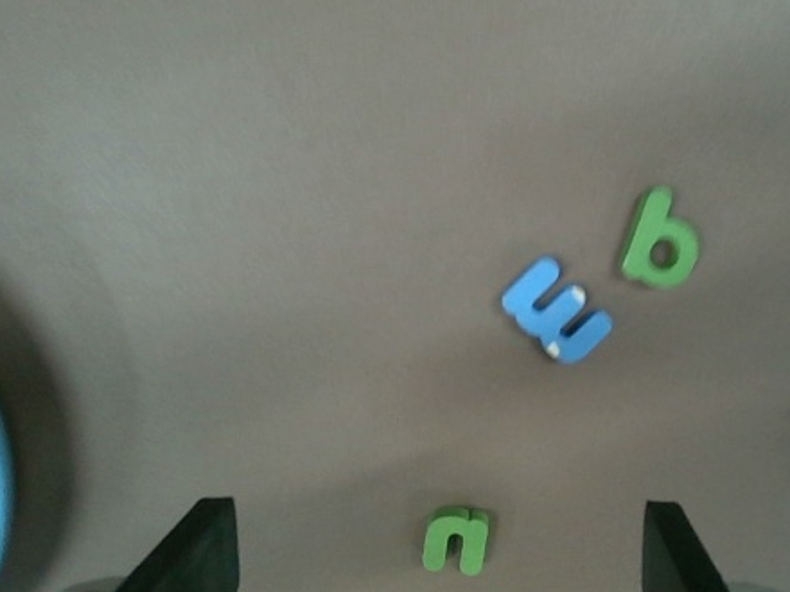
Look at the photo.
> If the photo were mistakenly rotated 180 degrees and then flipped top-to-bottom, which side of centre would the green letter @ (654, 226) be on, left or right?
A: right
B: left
B
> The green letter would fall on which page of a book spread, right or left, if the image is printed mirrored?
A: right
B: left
B
